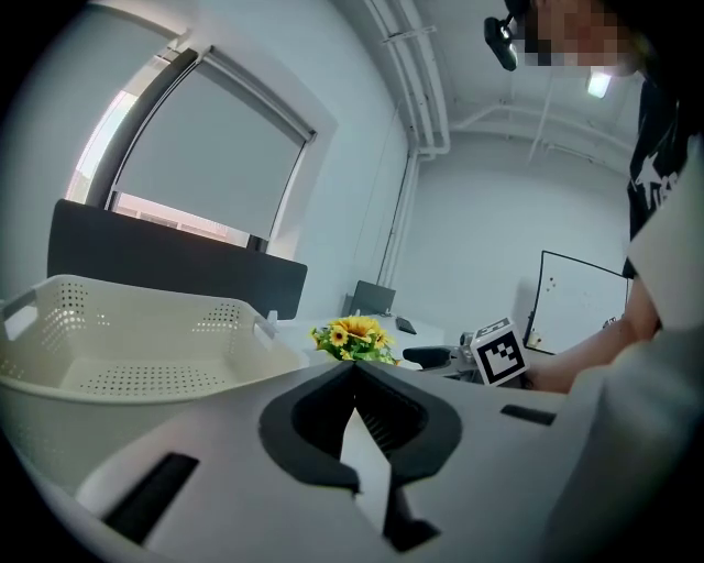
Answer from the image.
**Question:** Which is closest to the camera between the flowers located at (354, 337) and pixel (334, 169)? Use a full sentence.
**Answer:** Of the flowers located at (354, 337) and pixel (334, 169), the shallower in depth is the flowers located at (354, 337).

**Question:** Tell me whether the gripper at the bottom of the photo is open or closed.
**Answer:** The gripper's jaws look closed at the tips, with a white piece of material between them.

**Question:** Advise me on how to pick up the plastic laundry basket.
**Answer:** Lift it by its handles.

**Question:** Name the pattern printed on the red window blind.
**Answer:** The blind is plain grey, not red.

